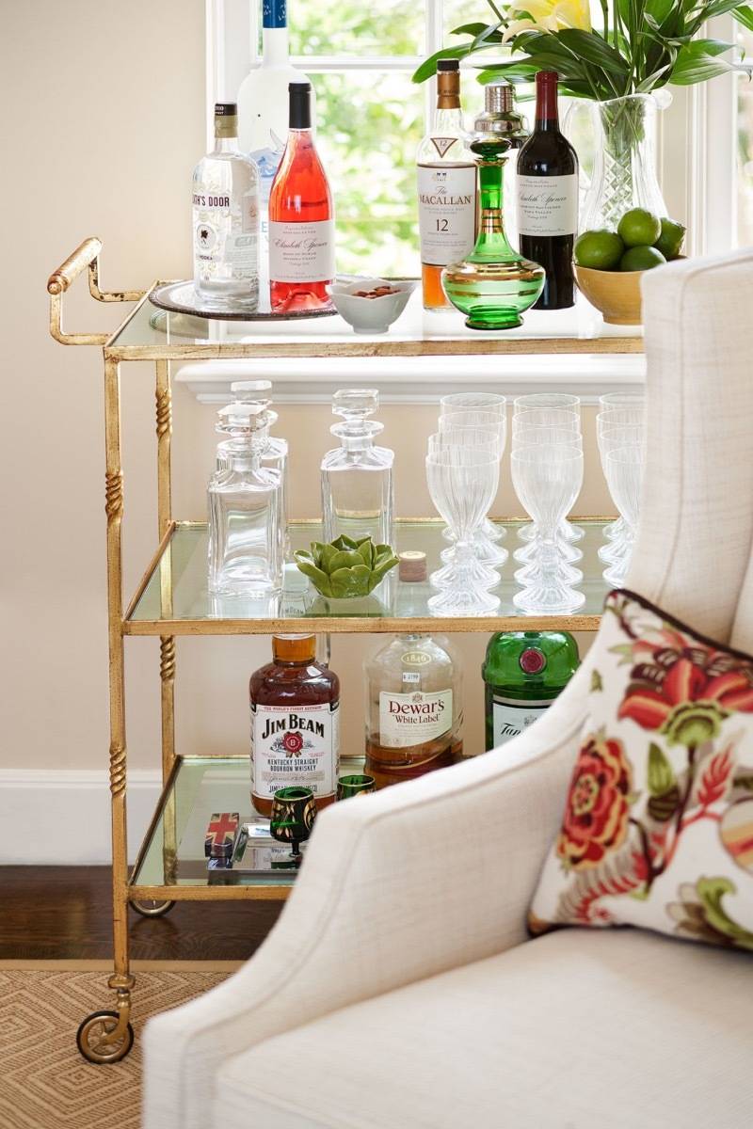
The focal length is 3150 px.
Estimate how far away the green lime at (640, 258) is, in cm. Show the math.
Endpoints: (620, 262), (665, 258)
Physical size ≈ 5.8 cm
Apparent size = √((665 - 620)² + (262 - 258)²) = 45 px
Depth = focal length × physical size / apparent size = 3150 × 5.8 / 45 = 406.0 cm
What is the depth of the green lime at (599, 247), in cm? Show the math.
Endpoints: (574, 249), (624, 249)
Physical size ≈ 6.3 cm
Apparent size = 624 - 574 = 50 px
Depth = focal length × physical size / apparent size = 3150 × 6.3 / 50 = 396.9 cm
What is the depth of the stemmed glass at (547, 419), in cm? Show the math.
Endpoints: (532, 394), (531, 540)
Physical size ≈ 19.4 cm
Apparent size = √((532 - 531)² + (540 - 394)²) = 146 px
Depth = focal length × physical size / apparent size = 3150 × 19.4 / 146 = 418.6 cm
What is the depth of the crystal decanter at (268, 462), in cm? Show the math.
Endpoints: (238, 380), (284, 554)
Physical size ≈ 24.5 cm
Apparent size = √((284 - 238)² + (554 - 380)²) = 180 px
Depth = focal length × physical size / apparent size = 3150 × 24.5 / 180 = 428.8 cm
